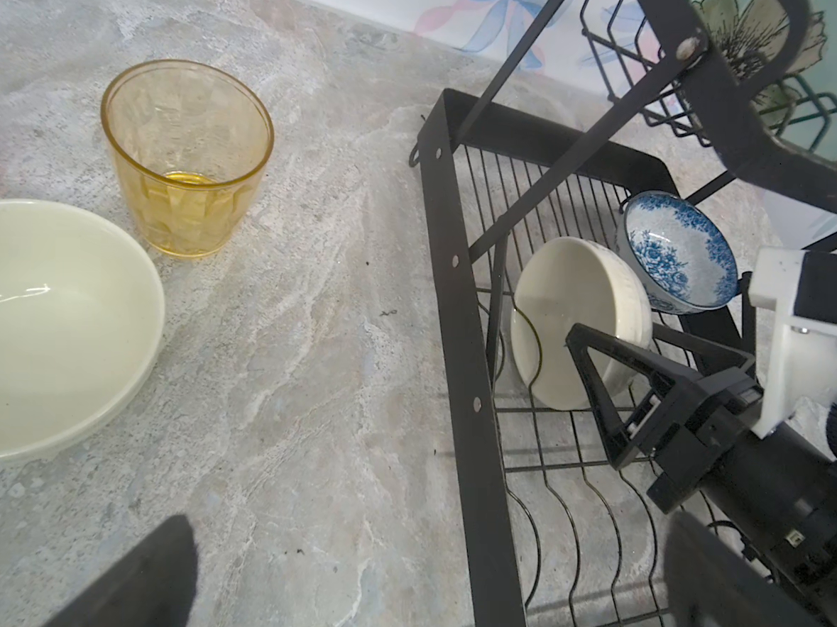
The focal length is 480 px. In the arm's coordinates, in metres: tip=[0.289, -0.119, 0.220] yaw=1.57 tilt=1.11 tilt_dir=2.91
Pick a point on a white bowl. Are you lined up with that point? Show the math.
White bowl: at (576, 285)
Spot straight below the gripper: (258, 584)
Error right in the picture ≈ 0.176 m
Error up in the picture ≈ 0.168 m
Picture right, in the arm's axes = (cos(yaw), sin(yaw)) = (cos(1.57), sin(1.57)) = (0.001, 1.000)
Picture up, in the arm's axes = (-sin(yaw), cos(yaw)) = (-1.000, 0.001)
Move = error right * picture right + error up * picture up = 0.176 * (0.001, 1.000) + 0.168 * (-1.000, 0.001) = (-0.168, 0.176) m
Target = tip + move = (0.289, -0.119) + (-0.168, 0.176) = (0.121, 0.057) m
Distance to move = sqrt((-0.168)^2 + 0.176^2) = 0.243 m
Lined up (within 0.02 m)? 0.243 >= 0.02, so no
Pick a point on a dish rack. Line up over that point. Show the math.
Dish rack: at (571, 619)
Spot straight below the gripper: (258, 584)
Error right in the picture ≈ 0.203 m
Error up in the picture ≈ -0.018 m
Picture right, in the arm's axes = (cos(yaw), sin(yaw)) = (cos(1.57), sin(1.57)) = (0.001, 1.000)
Picture up, in the arm's axes = (-sin(yaw), cos(yaw)) = (-1.000, 0.001)
Move = error right * picture right + error up * picture up = 0.203 * (0.001, 1.000) + (-0.018) * (-1.000, 0.001) = (0.018, 0.203) m
Target = tip + move = (0.289, -0.119) + (0.018, 0.203) = (0.307, 0.084) m
Distance to move = sqrt(0.018^2 + 0.203^2) = 0.204 m
Lined up before the move (within 0.02 m)? 0.204 >= 0.02, so no
